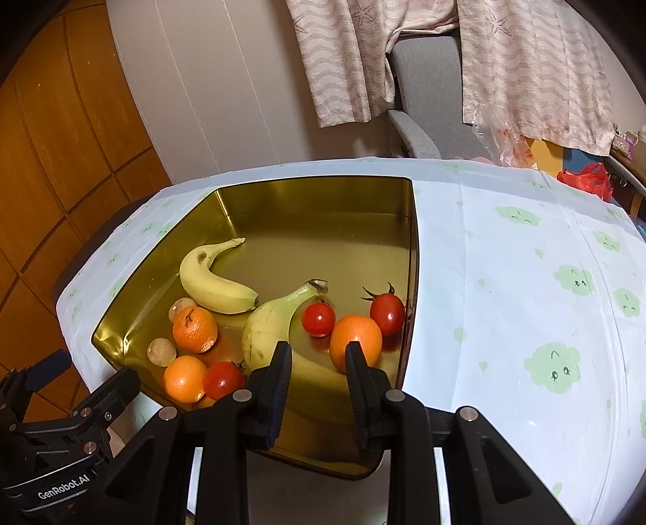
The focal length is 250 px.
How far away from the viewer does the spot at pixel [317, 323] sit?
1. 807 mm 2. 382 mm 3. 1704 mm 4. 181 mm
4.
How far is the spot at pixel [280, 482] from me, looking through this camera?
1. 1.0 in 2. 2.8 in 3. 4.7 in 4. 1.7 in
3.
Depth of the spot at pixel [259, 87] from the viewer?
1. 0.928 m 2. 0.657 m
1.
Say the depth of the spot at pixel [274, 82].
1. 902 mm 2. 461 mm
1.
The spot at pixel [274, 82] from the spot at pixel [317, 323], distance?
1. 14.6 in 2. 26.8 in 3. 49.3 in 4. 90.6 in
3.
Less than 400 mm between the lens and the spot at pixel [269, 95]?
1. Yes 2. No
2.
